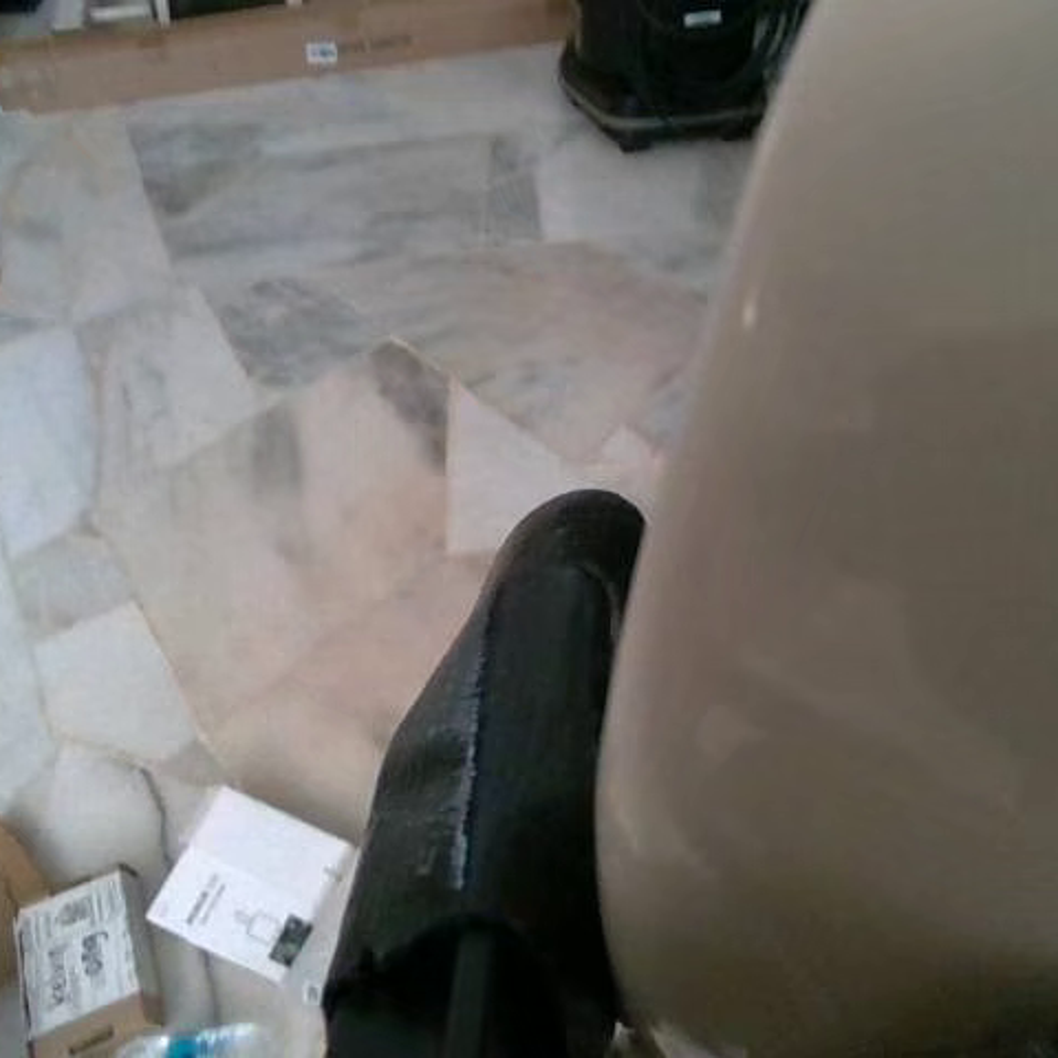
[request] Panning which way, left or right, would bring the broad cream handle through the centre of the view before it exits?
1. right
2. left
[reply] 1
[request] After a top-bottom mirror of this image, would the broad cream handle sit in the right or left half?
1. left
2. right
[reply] 2
